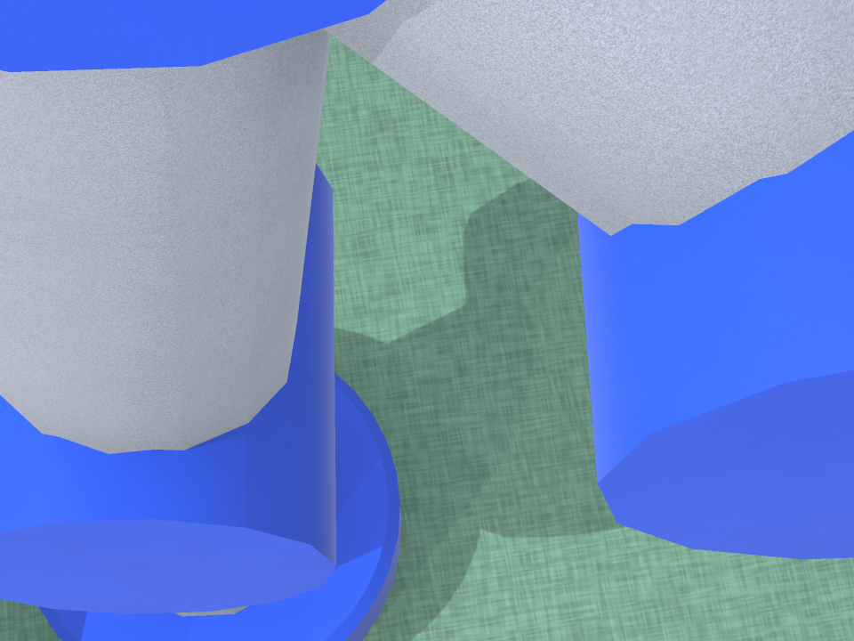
Input: How far away from the viewer does the spot at (x=356, y=41) sit, in centimetres? Digits only.
Output: 19.9
Input: I'd like to know the distance between the spot at (x=90, y=395) and the spot at (x=20, y=436). [centimetres] Digits only.
Output: 5.1
Input: Judging from the image, how far is the spot at (x=352, y=396) from the spot at (x=731, y=480), in centimetres? Digits only.
Output: 35.1
